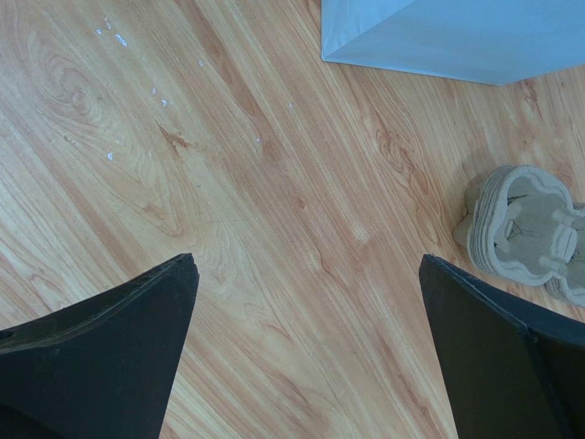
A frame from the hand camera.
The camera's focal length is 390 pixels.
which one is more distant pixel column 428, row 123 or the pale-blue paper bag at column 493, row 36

Pixel column 428, row 123

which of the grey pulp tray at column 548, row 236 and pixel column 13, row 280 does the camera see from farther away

The grey pulp tray at column 548, row 236

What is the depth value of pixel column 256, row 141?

12.4 in

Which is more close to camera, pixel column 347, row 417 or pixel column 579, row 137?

Pixel column 347, row 417

